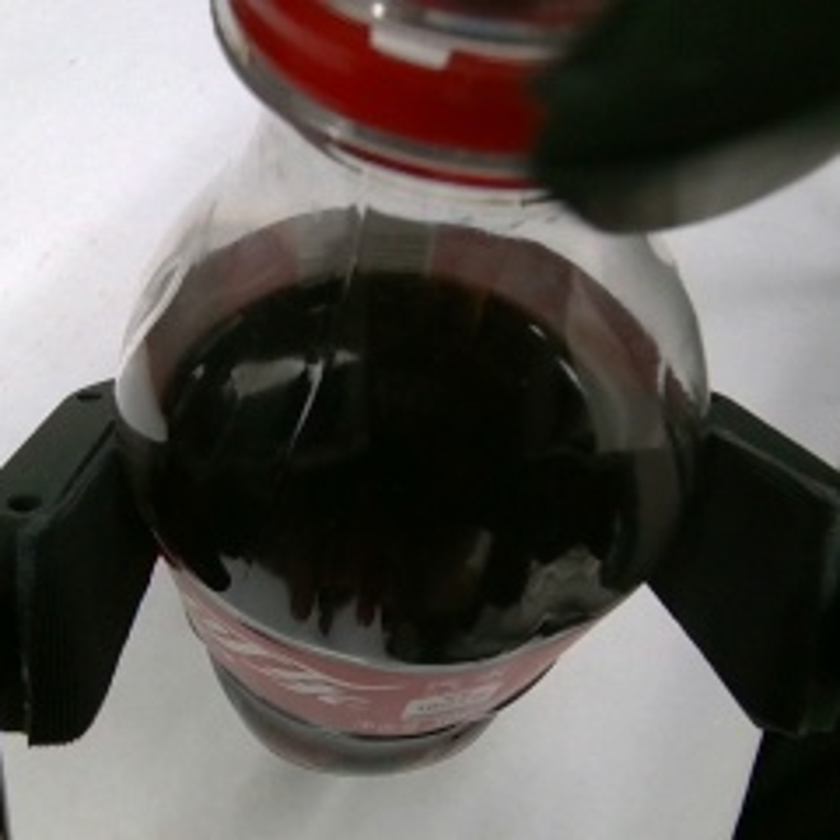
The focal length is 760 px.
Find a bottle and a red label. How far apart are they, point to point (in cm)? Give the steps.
Bottle: at (411, 386), depth ≈ 6.9 cm
Red label: at (344, 694), depth ≈ 8.7 cm
Gap in the image plane ≈ 3.5 cm
Depth gap = 8.7 - 6.9 = 1.8 cm
Distance = √(gap in the image plane² + depth gap²) = √(3.5² + 1.8²) = 3.9 cm
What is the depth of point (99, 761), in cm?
18.9
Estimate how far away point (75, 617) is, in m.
0.08
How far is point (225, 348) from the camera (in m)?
0.07
